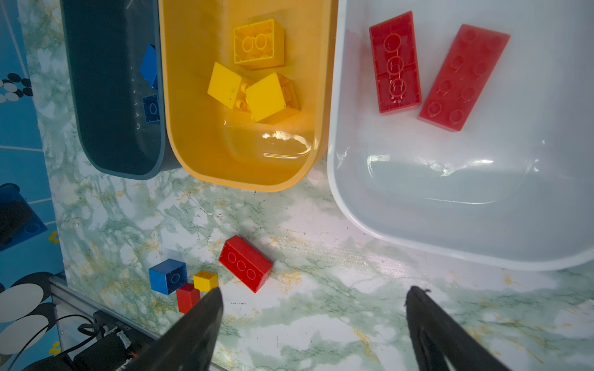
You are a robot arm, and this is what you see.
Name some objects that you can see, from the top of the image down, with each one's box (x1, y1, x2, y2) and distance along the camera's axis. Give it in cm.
- yellow plastic bin: [159, 0, 338, 192]; 24.7 cm
- white plastic bin: [328, 0, 594, 270]; 16.5 cm
- dark blue plastic bin: [61, 0, 180, 180]; 27.5 cm
- red toy brick: [369, 11, 422, 114]; 16.2 cm
- yellow toy brick: [233, 19, 285, 70]; 20.2 cm
- red toy brick: [418, 24, 510, 131]; 14.7 cm
- blue toy brick: [140, 44, 158, 89]; 27.0 cm
- yellow toy brick: [208, 62, 253, 112]; 21.0 cm
- yellow toy brick: [246, 73, 300, 124]; 19.3 cm
- blue toy brick: [142, 94, 160, 123]; 27.1 cm
- red toy brick: [219, 236, 273, 293]; 25.2 cm
- blue toy brick: [149, 259, 187, 295]; 30.2 cm
- yellow toy brick: [194, 270, 218, 292]; 29.7 cm

